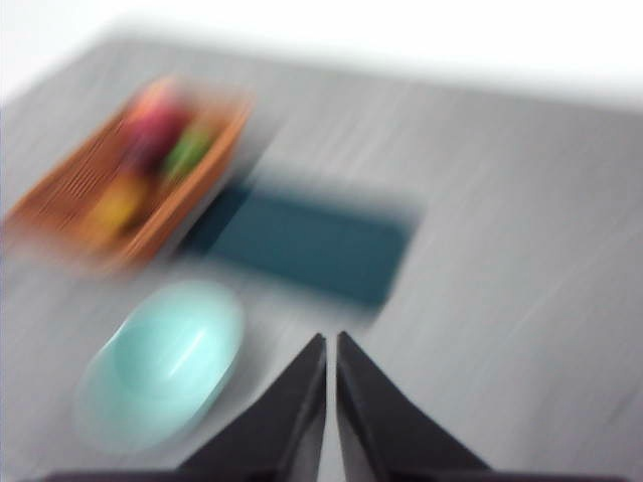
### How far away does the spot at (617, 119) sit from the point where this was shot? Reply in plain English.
Maybe 681 millimetres.

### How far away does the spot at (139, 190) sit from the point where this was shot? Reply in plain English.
Maybe 632 millimetres.

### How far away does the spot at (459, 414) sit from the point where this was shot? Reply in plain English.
Maybe 413 millimetres.

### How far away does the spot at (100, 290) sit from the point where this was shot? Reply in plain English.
Maybe 540 millimetres.

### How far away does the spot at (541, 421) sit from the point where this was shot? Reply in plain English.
Maybe 402 millimetres.

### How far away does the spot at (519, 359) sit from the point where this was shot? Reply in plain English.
Maybe 443 millimetres.

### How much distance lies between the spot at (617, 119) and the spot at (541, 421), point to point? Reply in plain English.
About 510 millimetres, straight-line.

